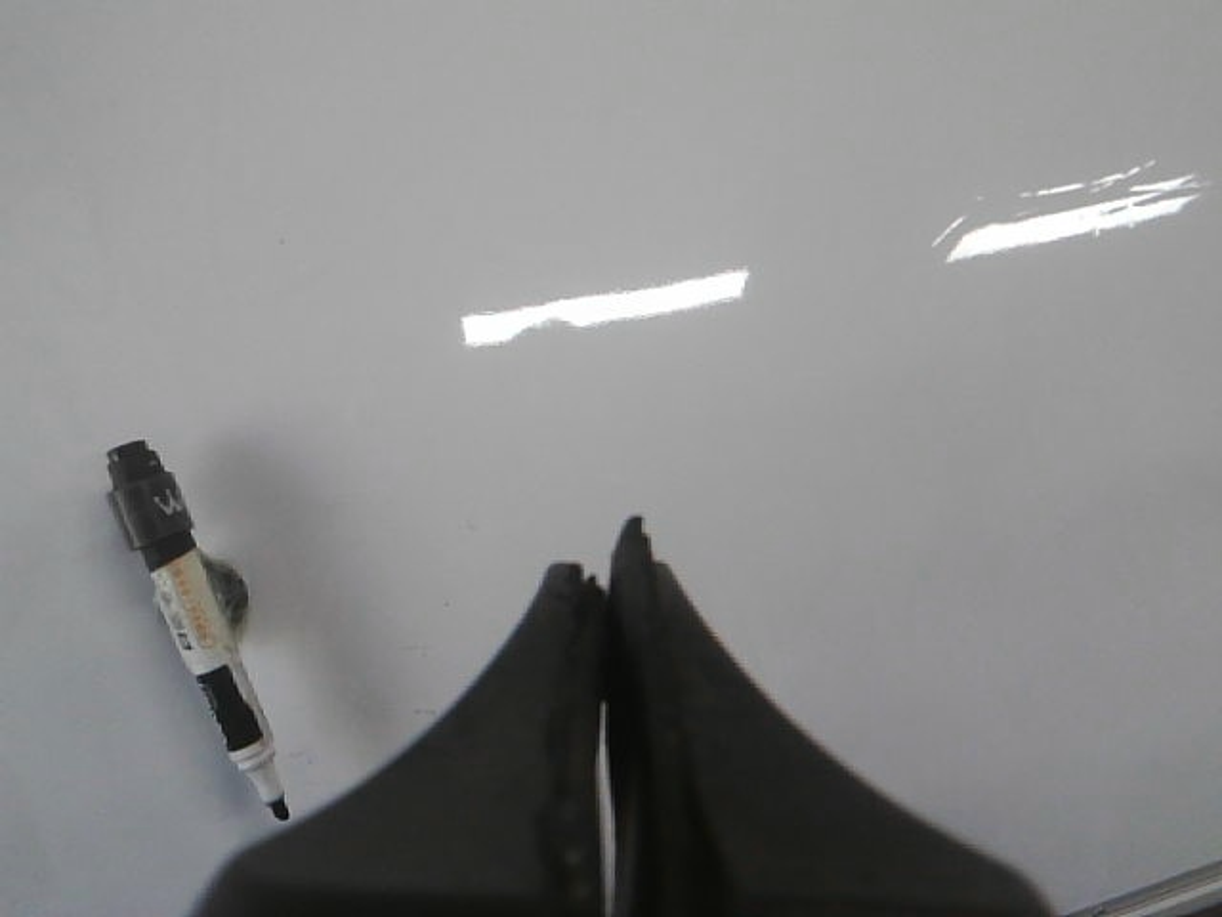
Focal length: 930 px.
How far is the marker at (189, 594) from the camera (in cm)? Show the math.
Real size ≈ 13.2 cm
Endpoints: (121, 445), (283, 797)
Apparent size = sqrt((283 - 121)^2 + (797 - 445)^2) = 387 px
Depth = focal length * real size / apparent size = 930 * 13.2 / 387 = 31.7 cm
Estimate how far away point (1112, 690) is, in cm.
41.3
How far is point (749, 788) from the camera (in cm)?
7.0
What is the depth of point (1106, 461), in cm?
41.0
